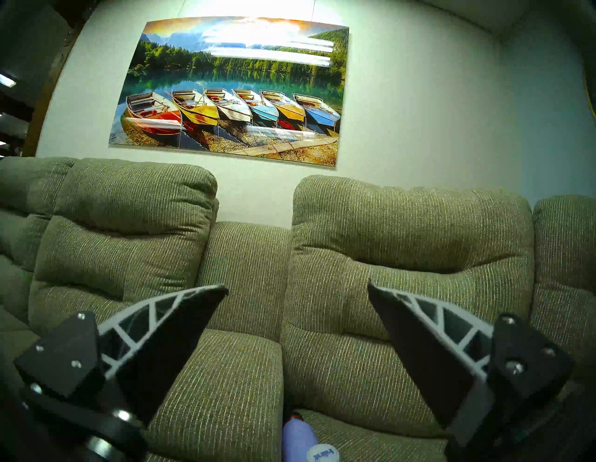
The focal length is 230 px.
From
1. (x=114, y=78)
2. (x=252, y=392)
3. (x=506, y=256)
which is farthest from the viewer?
(x=114, y=78)

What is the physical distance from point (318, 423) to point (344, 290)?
1.084ft

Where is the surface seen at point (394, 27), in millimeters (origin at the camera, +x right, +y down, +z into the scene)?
(565, -1123, 1071)

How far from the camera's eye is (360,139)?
1.08 metres

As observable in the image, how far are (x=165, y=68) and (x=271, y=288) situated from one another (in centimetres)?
124.9

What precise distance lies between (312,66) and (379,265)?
3.385ft

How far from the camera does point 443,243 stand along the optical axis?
556 mm

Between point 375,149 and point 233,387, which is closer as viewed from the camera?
point 233,387

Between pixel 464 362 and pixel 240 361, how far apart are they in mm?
485

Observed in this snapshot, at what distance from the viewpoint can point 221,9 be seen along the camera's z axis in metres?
1.05

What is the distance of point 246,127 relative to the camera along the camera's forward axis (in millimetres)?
1073

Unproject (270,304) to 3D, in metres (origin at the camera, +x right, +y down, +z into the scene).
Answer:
(-0.075, 0.248, 0.706)

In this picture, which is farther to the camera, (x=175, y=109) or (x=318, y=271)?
(x=175, y=109)

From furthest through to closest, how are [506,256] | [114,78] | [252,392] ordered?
[114,78] → [506,256] → [252,392]

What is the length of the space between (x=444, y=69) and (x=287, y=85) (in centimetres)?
89.0

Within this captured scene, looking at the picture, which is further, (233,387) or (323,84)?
(323,84)

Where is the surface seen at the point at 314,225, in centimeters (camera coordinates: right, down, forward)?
(6.0, -0.5, 67.6)

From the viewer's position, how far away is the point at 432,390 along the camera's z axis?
6.3 cm

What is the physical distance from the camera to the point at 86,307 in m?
0.55

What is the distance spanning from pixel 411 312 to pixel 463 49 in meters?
1.78

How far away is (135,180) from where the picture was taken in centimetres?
65.6

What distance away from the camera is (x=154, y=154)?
1068 millimetres

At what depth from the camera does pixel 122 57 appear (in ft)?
3.42
